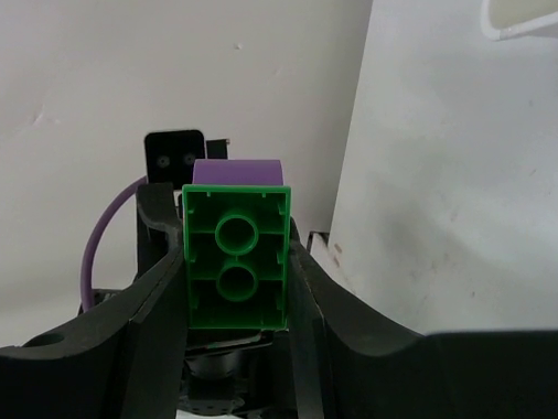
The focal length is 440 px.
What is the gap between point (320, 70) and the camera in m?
0.65

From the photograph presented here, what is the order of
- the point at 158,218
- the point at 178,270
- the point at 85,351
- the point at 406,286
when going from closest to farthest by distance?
1. the point at 85,351
2. the point at 178,270
3. the point at 158,218
4. the point at 406,286

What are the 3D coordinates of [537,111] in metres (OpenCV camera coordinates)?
(0.164, -0.062, 0.282)

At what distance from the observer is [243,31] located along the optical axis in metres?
0.61

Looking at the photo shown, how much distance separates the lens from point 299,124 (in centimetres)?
67.0

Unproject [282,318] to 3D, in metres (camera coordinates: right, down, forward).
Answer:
(0.001, 0.034, 0.137)

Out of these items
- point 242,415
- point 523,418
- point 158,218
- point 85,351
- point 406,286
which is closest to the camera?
point 523,418

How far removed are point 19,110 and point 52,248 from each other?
0.21 metres

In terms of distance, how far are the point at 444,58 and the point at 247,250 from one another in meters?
0.34

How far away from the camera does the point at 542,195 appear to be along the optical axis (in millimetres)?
274

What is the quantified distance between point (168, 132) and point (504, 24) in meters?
0.21

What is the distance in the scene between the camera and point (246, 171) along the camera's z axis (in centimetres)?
14.8

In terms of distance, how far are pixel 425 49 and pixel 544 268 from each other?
0.25 meters

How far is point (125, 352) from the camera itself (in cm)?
7.2

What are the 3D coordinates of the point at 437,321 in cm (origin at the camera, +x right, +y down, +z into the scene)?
(13.2, 9.3, 37.4)

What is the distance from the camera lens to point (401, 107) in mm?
464

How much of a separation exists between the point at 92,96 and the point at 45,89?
6.3 cm

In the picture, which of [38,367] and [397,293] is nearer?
[38,367]

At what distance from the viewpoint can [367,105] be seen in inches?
21.93

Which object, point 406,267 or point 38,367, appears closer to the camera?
point 38,367

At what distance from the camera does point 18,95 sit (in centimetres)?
58.0

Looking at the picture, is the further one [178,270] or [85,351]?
[178,270]

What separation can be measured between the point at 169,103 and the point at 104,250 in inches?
9.78
